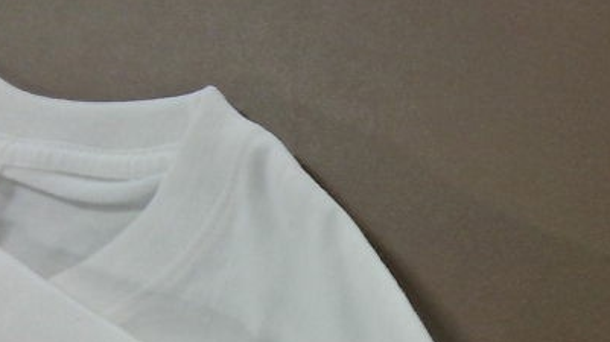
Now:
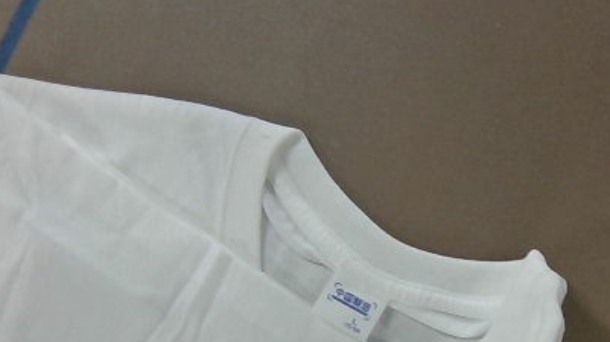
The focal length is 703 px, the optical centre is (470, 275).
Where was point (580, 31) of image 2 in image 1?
out of view
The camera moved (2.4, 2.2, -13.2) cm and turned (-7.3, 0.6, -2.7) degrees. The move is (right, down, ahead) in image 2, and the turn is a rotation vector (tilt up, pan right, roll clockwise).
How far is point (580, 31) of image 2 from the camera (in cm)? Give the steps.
Same point in image 1: out of view, so can't triangulate
Estimated depth ≈ 33.3 cm
